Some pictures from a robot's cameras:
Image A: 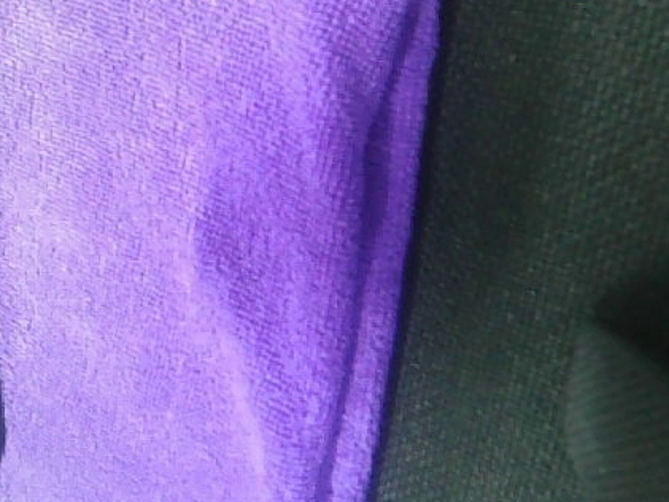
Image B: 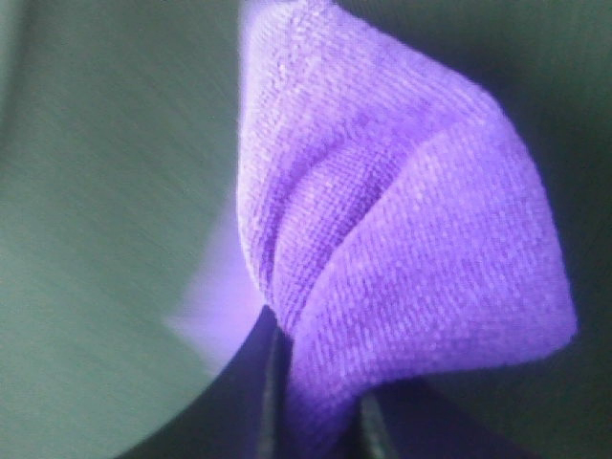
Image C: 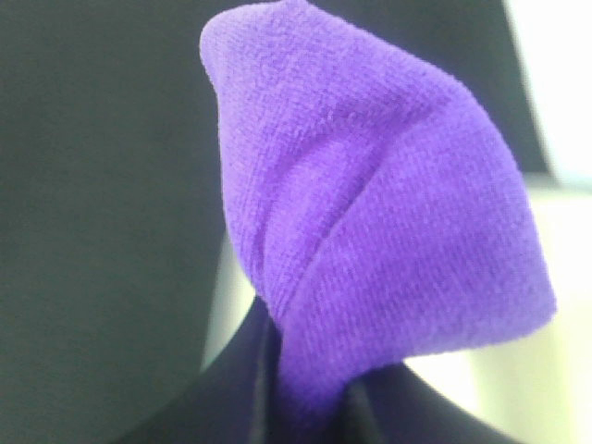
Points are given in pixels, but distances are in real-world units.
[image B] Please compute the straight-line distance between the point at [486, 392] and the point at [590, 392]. 3.3 cm
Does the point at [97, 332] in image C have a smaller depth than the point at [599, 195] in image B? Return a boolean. False
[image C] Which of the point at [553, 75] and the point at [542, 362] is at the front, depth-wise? The point at [542, 362]
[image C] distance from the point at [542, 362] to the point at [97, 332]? 41.6 cm
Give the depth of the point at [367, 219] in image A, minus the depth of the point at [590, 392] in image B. -2.8 cm
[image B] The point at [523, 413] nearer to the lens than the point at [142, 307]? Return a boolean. True
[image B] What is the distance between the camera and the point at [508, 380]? 17.1 cm
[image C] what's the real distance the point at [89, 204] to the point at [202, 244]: 13.8 cm
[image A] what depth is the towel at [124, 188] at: 15.1 cm
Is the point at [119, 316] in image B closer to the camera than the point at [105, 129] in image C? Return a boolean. True
